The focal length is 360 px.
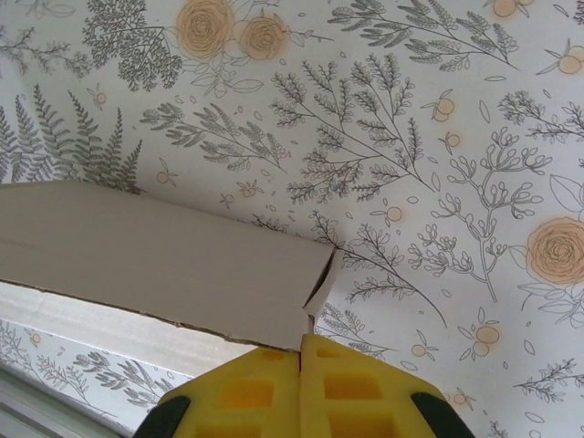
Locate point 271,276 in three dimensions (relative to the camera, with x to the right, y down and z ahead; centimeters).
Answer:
(-0.9, 2.3, 13.9)

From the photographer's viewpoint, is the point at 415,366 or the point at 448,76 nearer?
the point at 448,76

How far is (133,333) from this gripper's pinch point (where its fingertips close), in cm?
4.8

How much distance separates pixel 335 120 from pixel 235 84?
0.07 m

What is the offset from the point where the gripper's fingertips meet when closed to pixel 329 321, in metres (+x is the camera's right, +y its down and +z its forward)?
(0.022, 0.033, 0.145)

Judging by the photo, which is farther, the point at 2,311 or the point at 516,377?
the point at 516,377

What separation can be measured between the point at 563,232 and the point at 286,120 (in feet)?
0.58

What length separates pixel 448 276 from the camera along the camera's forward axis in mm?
219

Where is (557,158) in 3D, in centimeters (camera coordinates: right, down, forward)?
(14.9, -3.4, 19.9)

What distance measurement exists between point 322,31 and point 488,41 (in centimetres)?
9.6

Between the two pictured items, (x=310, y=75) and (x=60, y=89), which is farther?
(x=60, y=89)

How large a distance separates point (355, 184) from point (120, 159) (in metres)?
0.17

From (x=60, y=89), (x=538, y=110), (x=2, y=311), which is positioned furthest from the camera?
(x=60, y=89)

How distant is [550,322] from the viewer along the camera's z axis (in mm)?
210

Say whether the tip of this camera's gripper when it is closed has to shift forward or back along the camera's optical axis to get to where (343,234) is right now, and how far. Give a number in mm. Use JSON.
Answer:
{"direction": "forward", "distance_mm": 136}

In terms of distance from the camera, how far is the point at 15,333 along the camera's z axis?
0.30m

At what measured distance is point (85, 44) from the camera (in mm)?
252

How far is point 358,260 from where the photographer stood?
0.753ft

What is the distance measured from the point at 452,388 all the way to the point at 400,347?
4.1 centimetres

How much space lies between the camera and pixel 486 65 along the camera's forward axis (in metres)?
0.20

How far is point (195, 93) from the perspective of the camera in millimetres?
239

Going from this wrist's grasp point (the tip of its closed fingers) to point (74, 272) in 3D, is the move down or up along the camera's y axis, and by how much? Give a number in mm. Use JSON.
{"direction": "up", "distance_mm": 19}

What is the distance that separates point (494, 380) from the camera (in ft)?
0.72

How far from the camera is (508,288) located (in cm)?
21.3

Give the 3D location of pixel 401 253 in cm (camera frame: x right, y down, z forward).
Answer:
(6.7, 2.2, 22.4)

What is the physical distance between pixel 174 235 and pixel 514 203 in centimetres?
19.0

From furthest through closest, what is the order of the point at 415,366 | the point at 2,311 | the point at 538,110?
the point at 415,366 > the point at 538,110 > the point at 2,311
